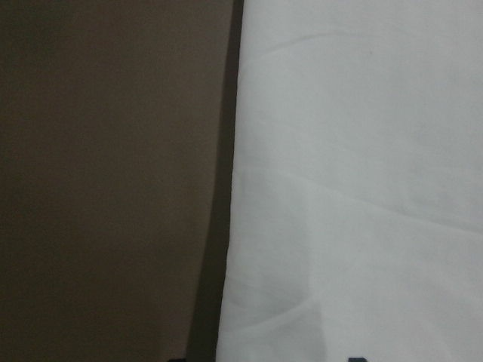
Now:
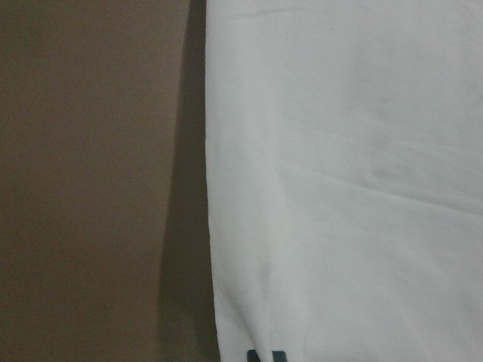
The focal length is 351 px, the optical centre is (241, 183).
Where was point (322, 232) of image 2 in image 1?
[364, 263]
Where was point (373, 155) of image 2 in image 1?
[413, 182]
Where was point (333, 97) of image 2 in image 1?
[373, 123]
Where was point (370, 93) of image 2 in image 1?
[409, 119]
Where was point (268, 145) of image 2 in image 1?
[308, 174]
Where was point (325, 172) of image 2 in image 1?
[366, 200]
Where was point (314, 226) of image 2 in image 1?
[355, 257]
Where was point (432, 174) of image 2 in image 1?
[473, 201]
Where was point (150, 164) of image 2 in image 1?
[191, 195]
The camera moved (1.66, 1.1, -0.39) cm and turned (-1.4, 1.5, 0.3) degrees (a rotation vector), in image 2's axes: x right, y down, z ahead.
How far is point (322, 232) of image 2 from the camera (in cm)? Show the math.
Same point in image 1: (364, 263)
Lens distortion: small
Without the rotation = (364, 263) rotated by (1.4, -1.5, -0.3) degrees = (354, 253)
Disparity in x = 354 - 322 = 32 px
Pixels from centre = 354 - 241 = 113 px
Depth = (focal length * move right - pixels from centre * move ahead) / disparity = (351 * 1.66 - 113 * (-0.39)) / 32 = (582.66 - (-44.07)) / 32 = 626.73 / 32 = 19.6 cm
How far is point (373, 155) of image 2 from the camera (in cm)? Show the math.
Same point in image 1: (413, 182)
Lens distortion: small
Without the rotation = (413, 182) rotated by (1.4, -1.5, -0.3) degrees = (402, 173)
Disparity in x = 402 - 373 = 29 px
Pixels from centre = 402 - 241 = 161 px
Depth = (focal length * move right - pixels from centre * move ahead) / disparity = (351 * 1.66 - 161 * (-0.39)) / 29 = (582.66 - (-62.79)) / 29 = 645.45 / 29 = 22.3 cm
